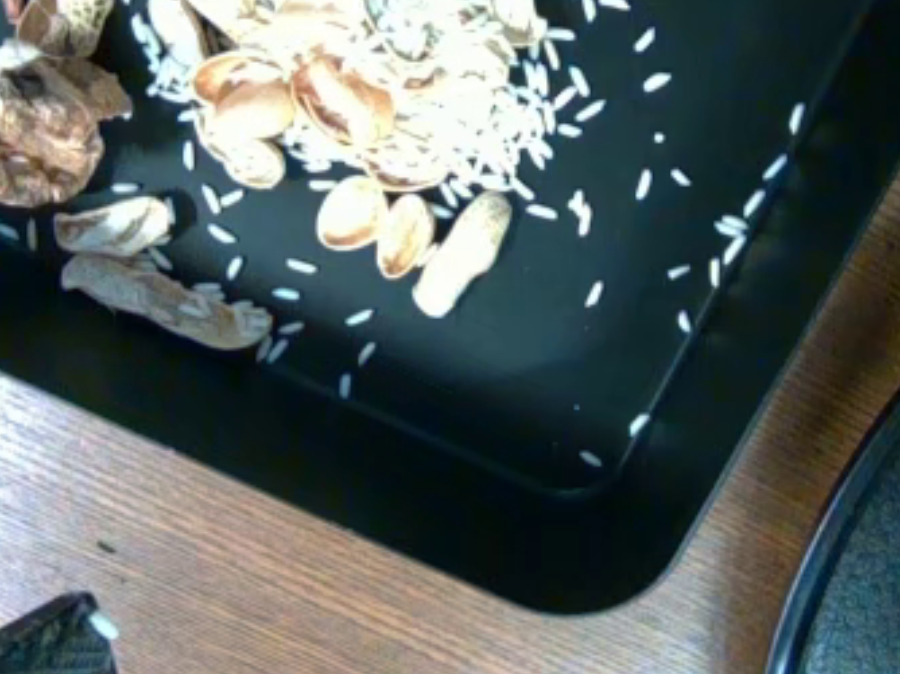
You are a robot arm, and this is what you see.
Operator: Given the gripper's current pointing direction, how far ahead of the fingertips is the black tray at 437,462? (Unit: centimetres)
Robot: Approx. 11 cm
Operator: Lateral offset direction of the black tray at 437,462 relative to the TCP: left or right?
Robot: Left
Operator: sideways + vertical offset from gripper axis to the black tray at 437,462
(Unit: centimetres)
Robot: Left by 3 cm, down by 5 cm
